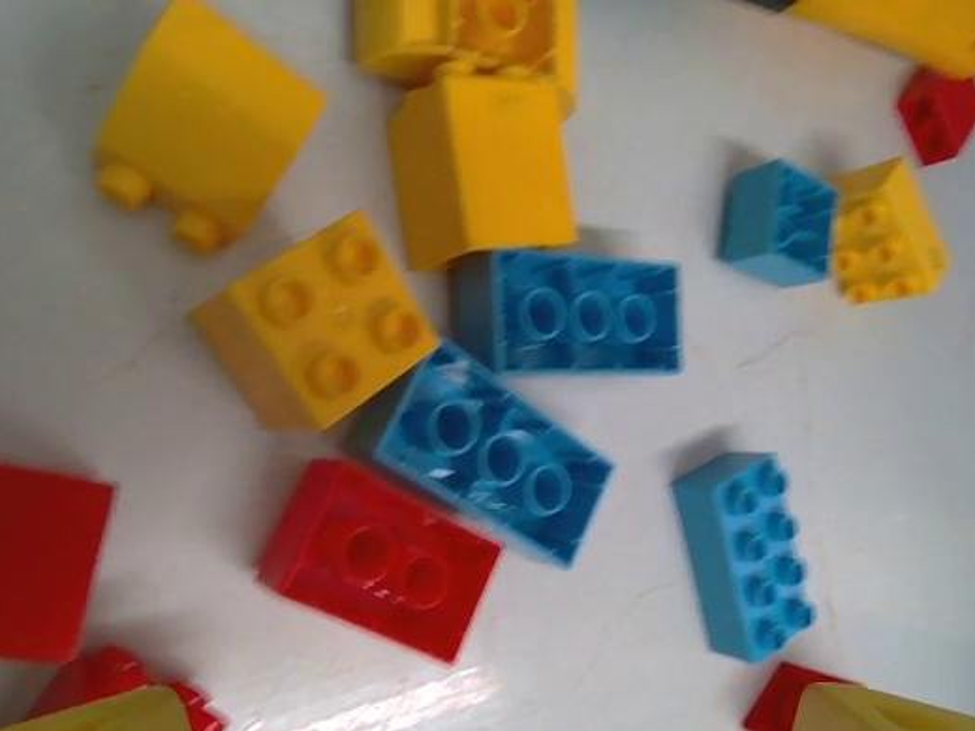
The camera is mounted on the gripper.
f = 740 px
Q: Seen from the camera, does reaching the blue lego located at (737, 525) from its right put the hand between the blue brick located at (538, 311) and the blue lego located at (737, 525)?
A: No.
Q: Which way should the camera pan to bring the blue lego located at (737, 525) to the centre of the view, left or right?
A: Right.
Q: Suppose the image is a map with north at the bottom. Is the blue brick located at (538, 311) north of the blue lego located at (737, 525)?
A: No.
